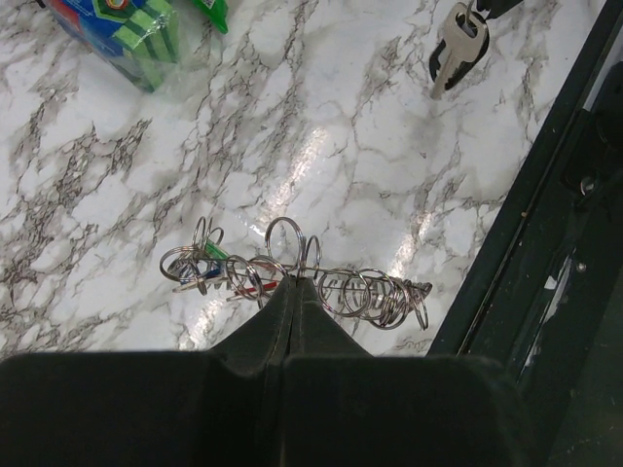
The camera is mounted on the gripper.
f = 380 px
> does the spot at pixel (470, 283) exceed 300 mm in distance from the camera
Yes
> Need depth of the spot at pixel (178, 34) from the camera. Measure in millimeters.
About 370 mm
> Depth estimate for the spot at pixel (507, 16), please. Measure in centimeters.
About 49.1 cm
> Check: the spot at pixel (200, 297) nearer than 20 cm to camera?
No
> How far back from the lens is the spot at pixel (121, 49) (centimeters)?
About 34.1 cm
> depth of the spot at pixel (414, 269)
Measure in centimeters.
About 41.0 cm
